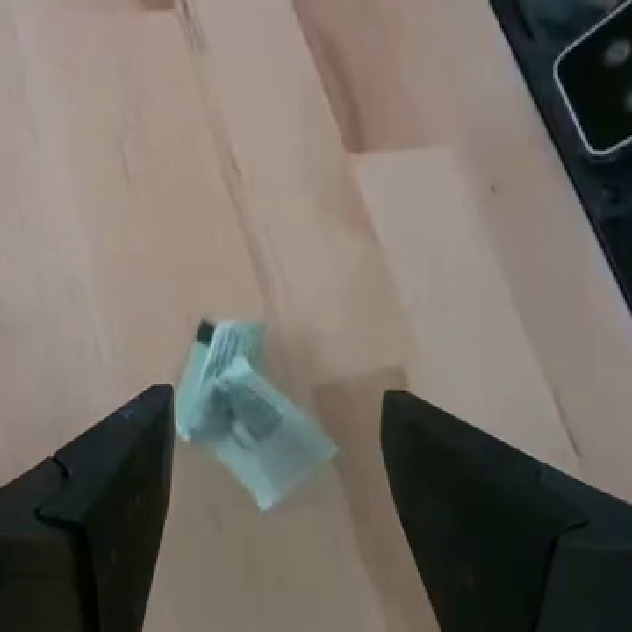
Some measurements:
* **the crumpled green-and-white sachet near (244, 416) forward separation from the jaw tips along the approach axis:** 3.4 cm
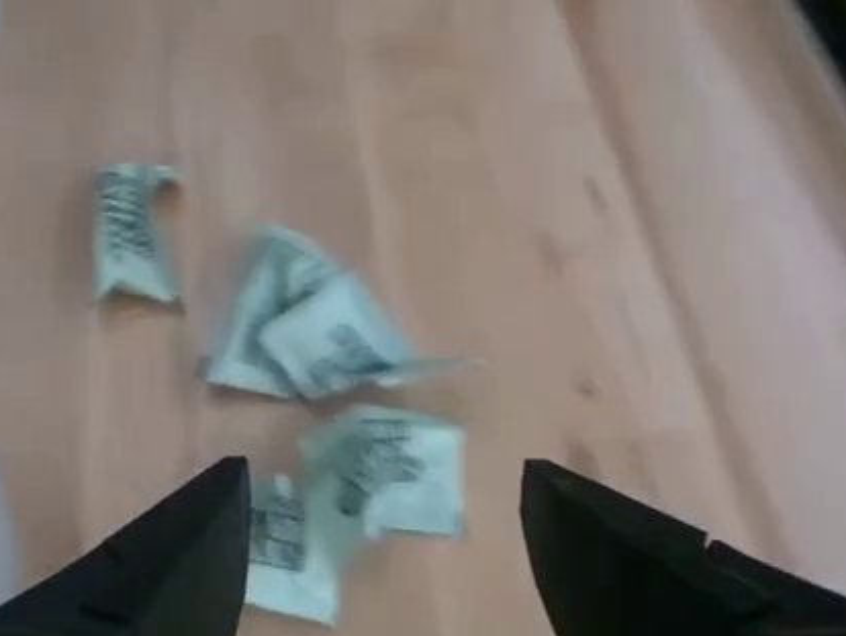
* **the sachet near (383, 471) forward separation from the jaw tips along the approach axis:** 6.5 cm
